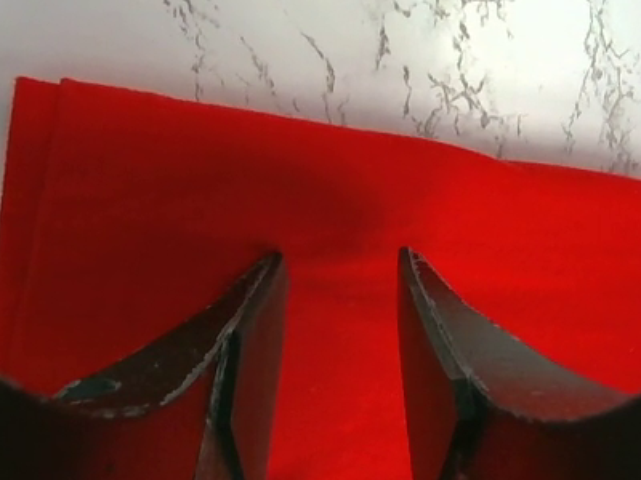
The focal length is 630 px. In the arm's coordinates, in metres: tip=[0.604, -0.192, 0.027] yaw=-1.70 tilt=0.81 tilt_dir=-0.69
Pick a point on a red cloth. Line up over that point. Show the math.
Red cloth: pixel (143, 197)
Going straight down, the gripper lands at: (318, 259)
Error right in the picture: about -0.041 m
Error up in the picture: about 0.021 m
Picture right, in the arm's axes = (cos(yaw), sin(yaw)) = (cos(-1.70), sin(-1.70)) = (-0.129, -0.992)
Picture up, in the arm's axes = (-sin(yaw), cos(yaw)) = (0.992, -0.129)
Move = error right * picture right + error up * picture up = -0.041 * (-0.129, -0.992) + 0.021 * (0.992, -0.129) = (0.026, 0.038) m
Target = tip + move = (0.604, -0.192) + (0.026, 0.038) = (0.630, -0.154) m
Distance to move = sqrt(0.026^2 + 0.038^2) = 0.046 m
Lined up to begin with (within 0.02 m)? 0.046 >= 0.02, so no
